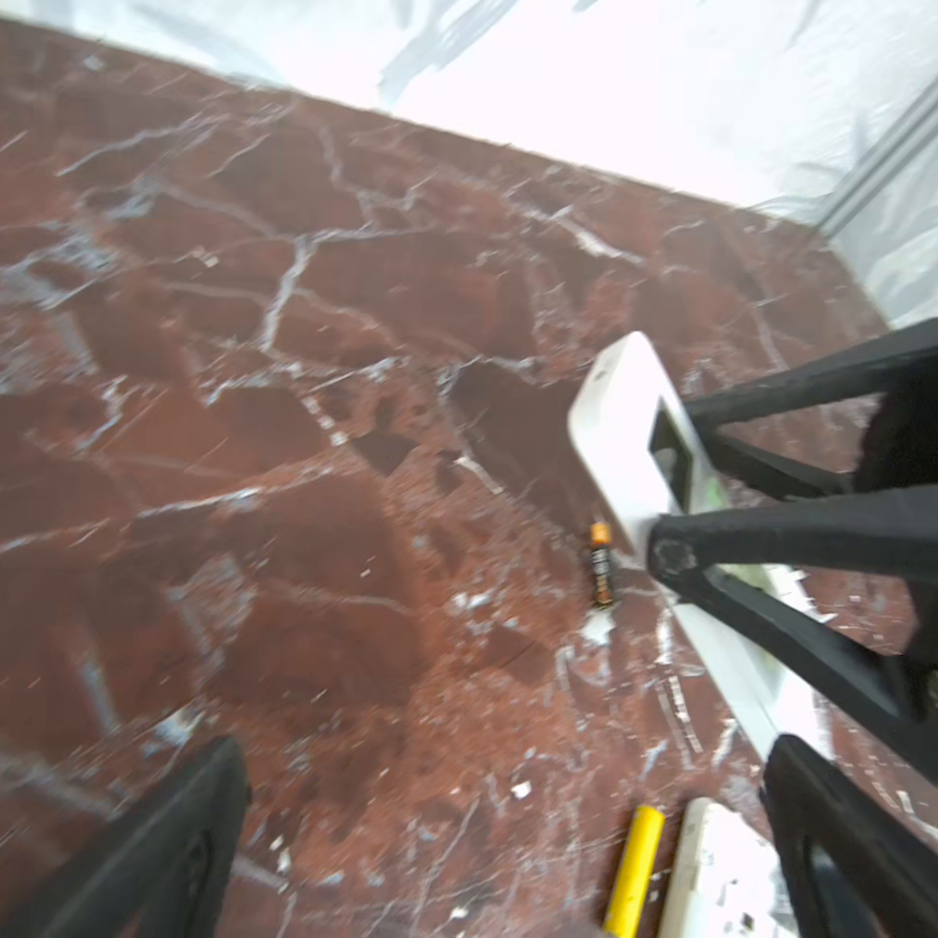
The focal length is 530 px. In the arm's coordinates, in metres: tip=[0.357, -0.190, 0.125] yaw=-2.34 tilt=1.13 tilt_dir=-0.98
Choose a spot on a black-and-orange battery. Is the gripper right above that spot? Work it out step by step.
Black-and-orange battery: pixel (601, 565)
Going straight down, the gripper lands at: (366, 821)
Offset right in the image ≈ 0.102 m
Offset up in the image ≈ 0.104 m
Image right, in the arm's axes = (cos(yaw), sin(yaw)) = (cos(-2.34), sin(-2.34)) = (-0.696, -0.718)
Image up, in the arm's axes = (-sin(yaw), cos(yaw)) = (0.718, -0.696)
Move = offset right * image right + offset up * image up = 0.102 * (-0.696, -0.718) + 0.104 * (0.718, -0.696) = (0.004, -0.146) m
Target = tip + move = (0.357, -0.190) + (0.004, -0.146) = (0.361, -0.336) m
Distance to move = sqrt(0.004^2 + (-0.146)^2) = 0.146 m
Lined up (within 0.02 m)? 0.146 >= 0.02, so no
